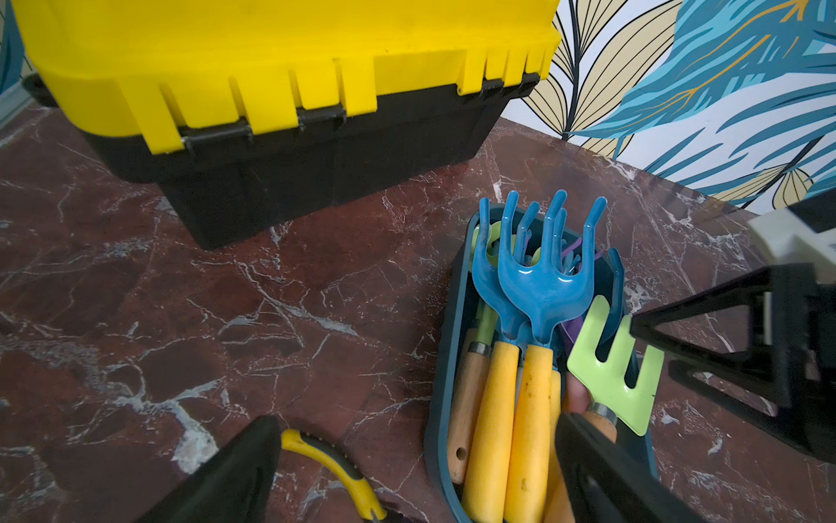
need the TCP aimed at the yellow handle located at (483, 498), camera frame up or down?
1) up
2) down

2

Would you say the yellow handle located at (483, 498) is left or right of the gripper?
1) right
2) left

1

What is the remaining forward travel for the fingers to reach the yellow handle located at (483, 498)?
1) 6.4 cm
2) 3.6 cm
3) 2.0 cm
4) 11.7 cm

2

